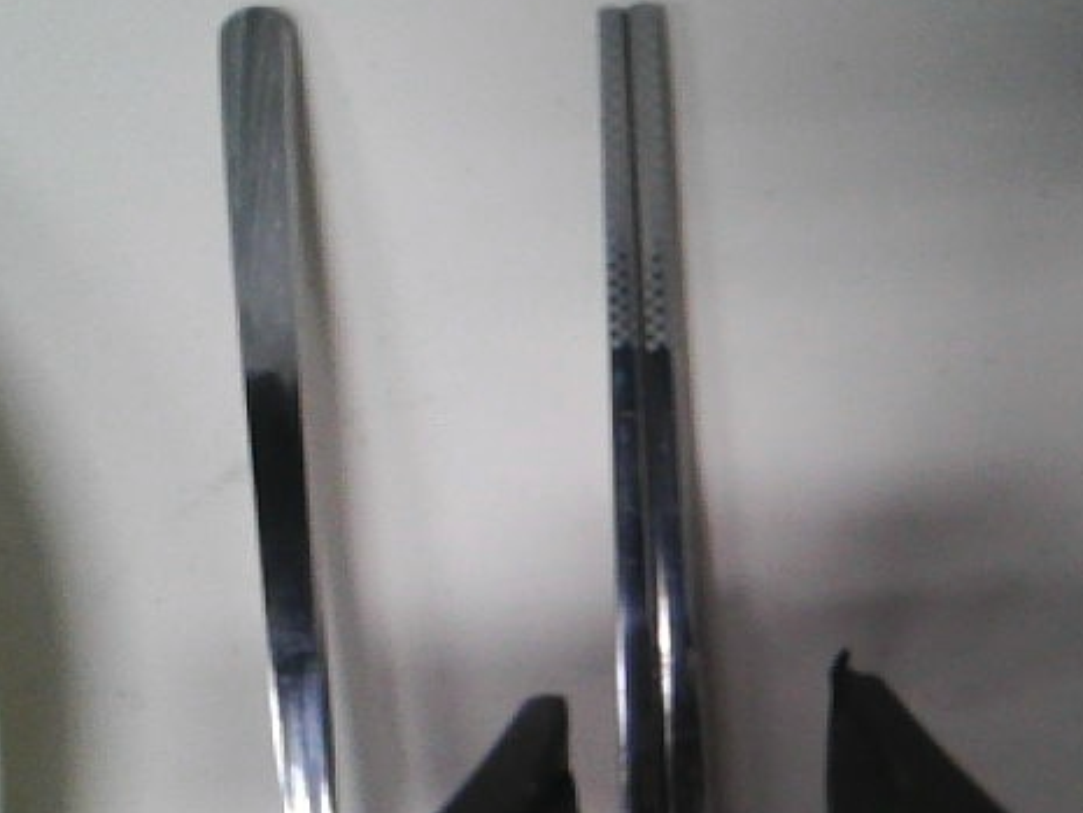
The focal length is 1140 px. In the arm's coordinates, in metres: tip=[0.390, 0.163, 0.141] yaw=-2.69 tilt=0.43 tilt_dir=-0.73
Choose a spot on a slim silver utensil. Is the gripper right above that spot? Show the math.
Slim silver utensil: at (273, 229)
Going straight down, the gripper lands at: (741, 728)
Gap right in the image ≈ -0.056 m
Gap up in the image ≈ 0.063 m
Image right, in the arm's axes = (cos(yaw), sin(yaw)) = (cos(-2.69), sin(-2.69)) = (-0.900, -0.436)
Image up, in the arm's axes = (-sin(yaw), cos(yaw)) = (0.436, -0.900)
Move = gap right * image right + gap up * image up = -0.056 * (-0.900, -0.436) + 0.063 * (0.436, -0.900) = (0.078, -0.032) m
Target = tip + move = (0.390, 0.163) + (0.078, -0.032) = (0.468, 0.131) m
Distance to move = sqrt(0.078^2 + (-0.032)^2) = 0.084 m
Lined up (within 0.02 m)? 0.084 >= 0.02, so no
